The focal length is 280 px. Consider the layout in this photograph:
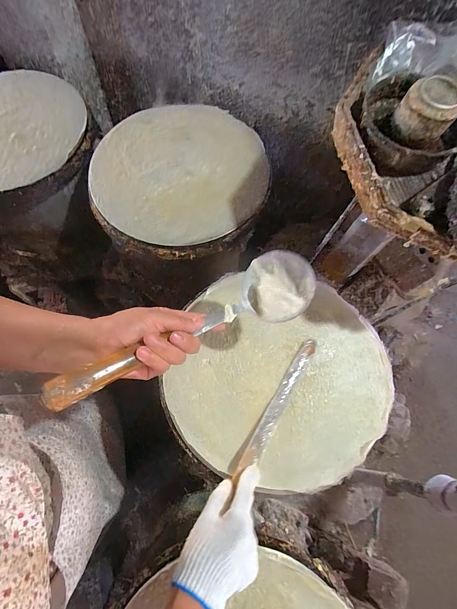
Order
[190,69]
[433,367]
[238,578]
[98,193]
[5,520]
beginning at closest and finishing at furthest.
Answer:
1. [5,520]
2. [238,578]
3. [98,193]
4. [190,69]
5. [433,367]

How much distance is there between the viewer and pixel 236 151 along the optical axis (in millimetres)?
686

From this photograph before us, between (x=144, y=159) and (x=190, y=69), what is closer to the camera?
(x=144, y=159)

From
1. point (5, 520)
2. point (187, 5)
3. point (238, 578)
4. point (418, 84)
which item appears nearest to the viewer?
point (5, 520)

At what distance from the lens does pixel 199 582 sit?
10.41 inches

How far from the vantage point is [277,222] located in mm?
980

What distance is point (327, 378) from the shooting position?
0.49m

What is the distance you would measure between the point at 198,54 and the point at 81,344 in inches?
32.16

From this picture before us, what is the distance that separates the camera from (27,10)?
0.77 meters

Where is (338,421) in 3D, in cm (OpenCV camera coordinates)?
(17.8, 20.3, 46.5)

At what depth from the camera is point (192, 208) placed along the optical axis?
61.6cm

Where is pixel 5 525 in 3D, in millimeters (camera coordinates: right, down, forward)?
(-179, 178, 177)

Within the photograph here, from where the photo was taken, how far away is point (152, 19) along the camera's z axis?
0.76 m

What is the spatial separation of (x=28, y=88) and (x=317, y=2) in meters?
0.68

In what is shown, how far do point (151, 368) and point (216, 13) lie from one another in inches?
30.84

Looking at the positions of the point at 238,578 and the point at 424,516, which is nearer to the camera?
the point at 238,578

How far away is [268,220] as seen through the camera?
0.98 m

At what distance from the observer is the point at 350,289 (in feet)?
2.43

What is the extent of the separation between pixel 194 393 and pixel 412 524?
1.35m

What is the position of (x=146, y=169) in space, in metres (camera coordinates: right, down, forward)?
(-0.191, -0.285, 0.651)

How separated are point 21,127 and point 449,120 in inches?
32.14

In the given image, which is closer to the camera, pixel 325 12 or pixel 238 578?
pixel 238 578

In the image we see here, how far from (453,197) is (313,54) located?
47.3 centimetres
